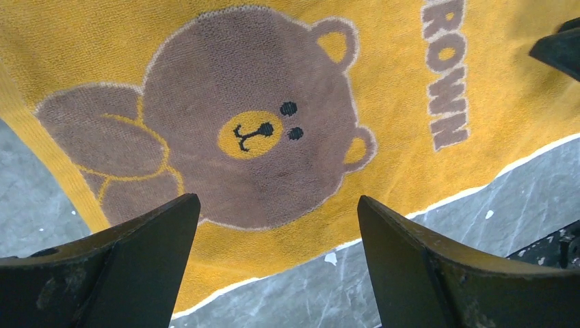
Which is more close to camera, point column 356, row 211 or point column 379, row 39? point column 379, row 39
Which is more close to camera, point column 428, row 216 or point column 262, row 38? point column 262, row 38
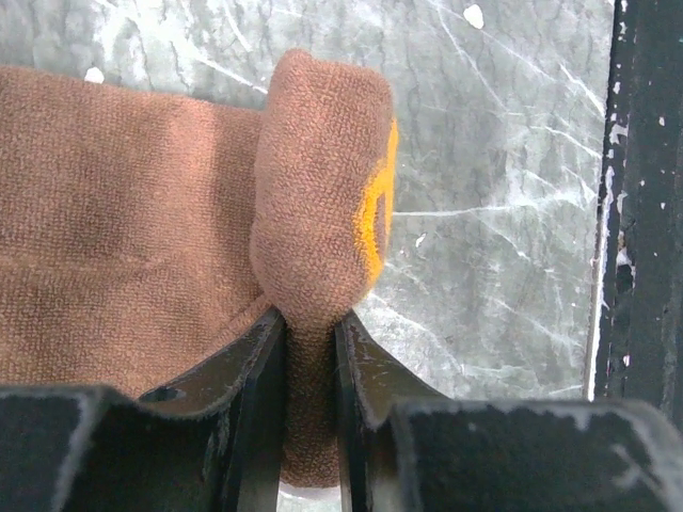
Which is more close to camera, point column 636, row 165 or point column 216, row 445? point column 216, row 445
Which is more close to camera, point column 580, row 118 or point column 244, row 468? point column 244, row 468
